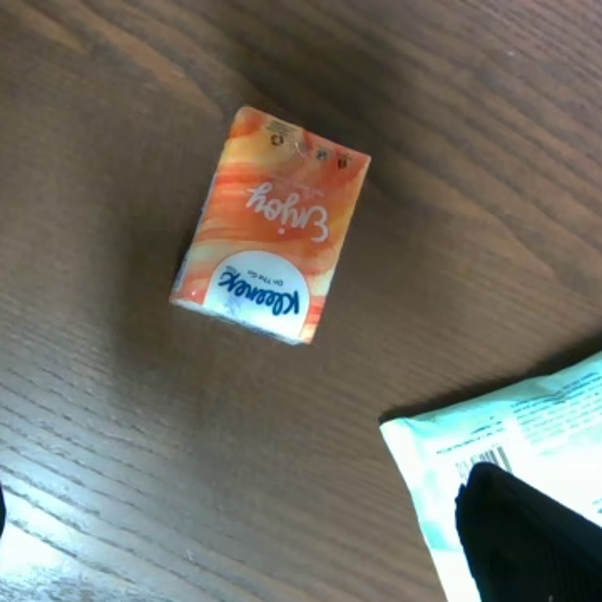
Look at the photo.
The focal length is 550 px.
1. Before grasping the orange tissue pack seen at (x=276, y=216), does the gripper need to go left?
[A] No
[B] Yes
[A]
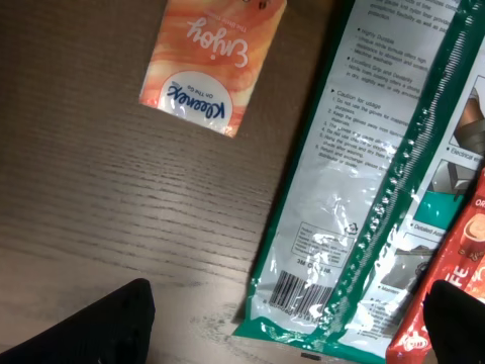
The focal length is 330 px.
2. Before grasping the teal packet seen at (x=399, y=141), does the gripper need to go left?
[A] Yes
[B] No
[B]
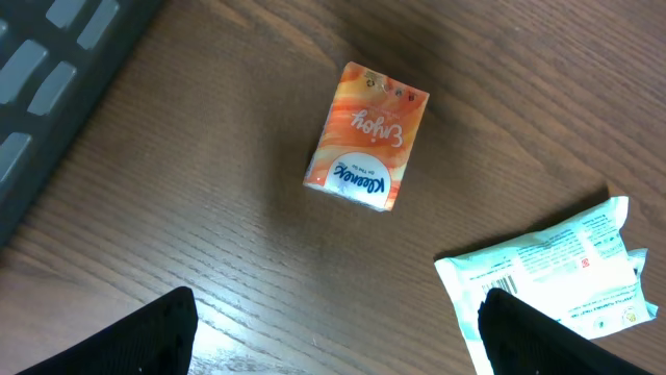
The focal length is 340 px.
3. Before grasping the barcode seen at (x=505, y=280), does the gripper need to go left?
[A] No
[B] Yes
[A]
